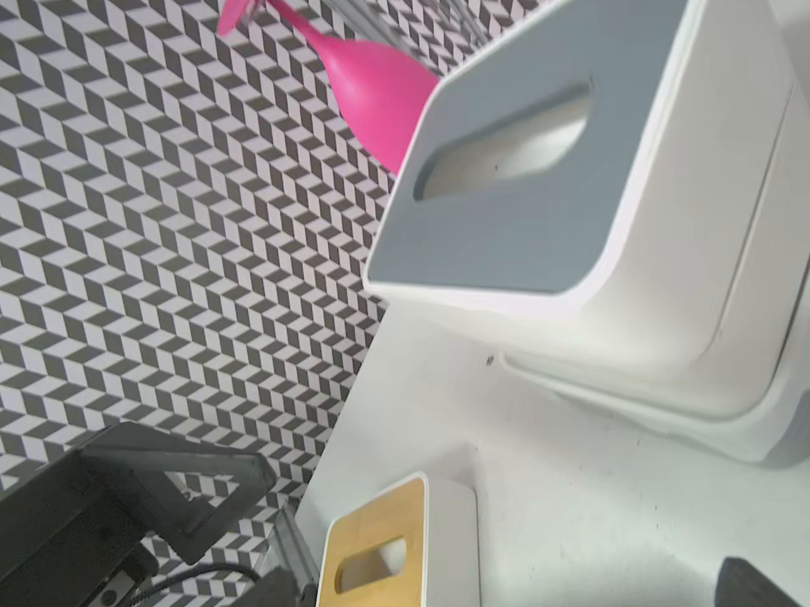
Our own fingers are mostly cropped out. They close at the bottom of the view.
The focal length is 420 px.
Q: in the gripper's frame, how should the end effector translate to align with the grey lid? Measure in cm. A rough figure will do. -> Right: 1 cm, then up: 6 cm.
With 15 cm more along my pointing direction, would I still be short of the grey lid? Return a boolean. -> False
